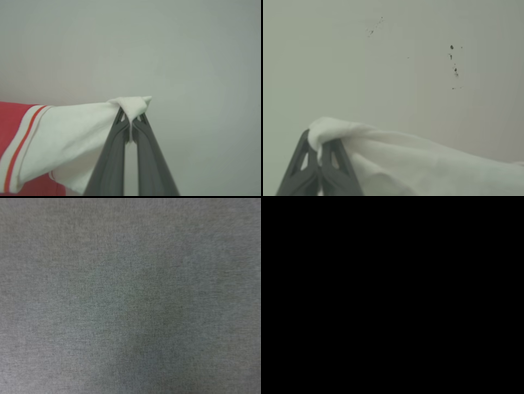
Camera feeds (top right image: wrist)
point <434, 43> distance from lens (cm) ... 31
real distance point <434, 43> to point <509, 58> (cm) ... 10
point <522, 143> z distance from camera (cm) ... 32
est. distance point <419, 102> to point <272, 80> (cm) ... 17
